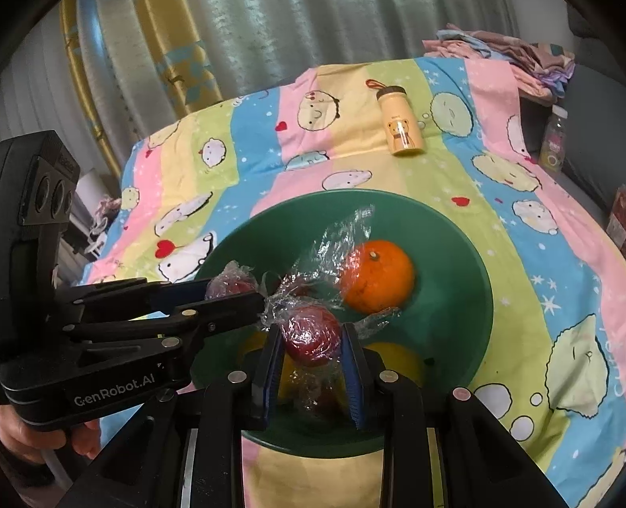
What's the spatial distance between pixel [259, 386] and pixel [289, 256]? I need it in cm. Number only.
17.6
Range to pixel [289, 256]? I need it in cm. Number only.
24.3
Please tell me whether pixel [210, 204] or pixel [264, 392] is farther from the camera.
pixel [210, 204]
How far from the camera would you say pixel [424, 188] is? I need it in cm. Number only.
32.7
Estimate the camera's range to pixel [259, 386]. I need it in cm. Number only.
7.2
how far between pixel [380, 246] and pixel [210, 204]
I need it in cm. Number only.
40.5
